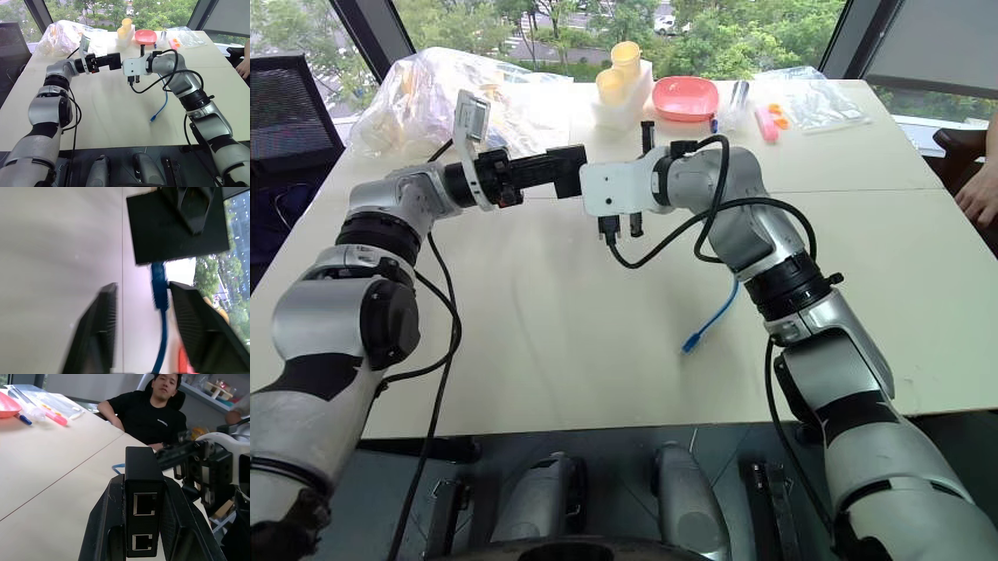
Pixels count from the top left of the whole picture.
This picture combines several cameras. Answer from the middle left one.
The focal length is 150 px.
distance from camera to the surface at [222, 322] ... 3 inches.
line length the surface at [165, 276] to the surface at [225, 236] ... 2 inches.
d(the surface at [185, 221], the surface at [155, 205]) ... 1 inch.
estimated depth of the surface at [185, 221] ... 4 inches.
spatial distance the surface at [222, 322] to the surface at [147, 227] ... 3 inches.
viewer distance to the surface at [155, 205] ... 4 inches.
